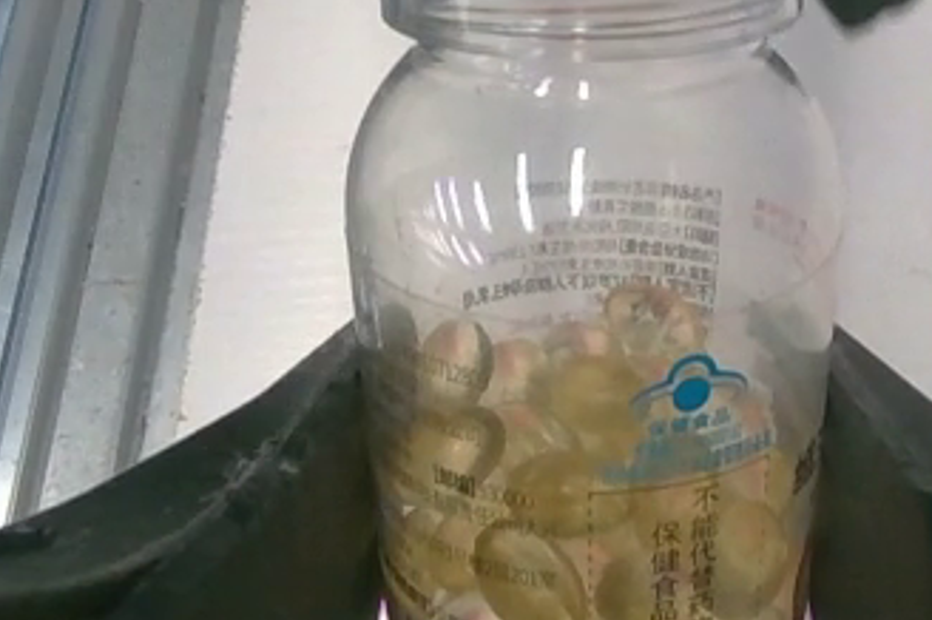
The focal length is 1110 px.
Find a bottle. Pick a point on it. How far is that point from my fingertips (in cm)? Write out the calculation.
Where the fingertips would meet: at (598, 338), depth ≈ 14.9 cm
Bottle: at (595, 200), depth ≈ 9.3 cm
Forward = object depth − fingertip depth = 9.3 − 14.9 = -5.6 cm
Right of the fingertips ≈ 0.0 cm
Down from the fingertips ≈ -1.8 cm
Total distance = √(forward² + right² + down²) = √((-5.6)² + 0.0² + (-1.8)²) = 5.9 cm
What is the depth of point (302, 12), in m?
0.388
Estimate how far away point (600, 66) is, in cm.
9.3
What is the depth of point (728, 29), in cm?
9.5
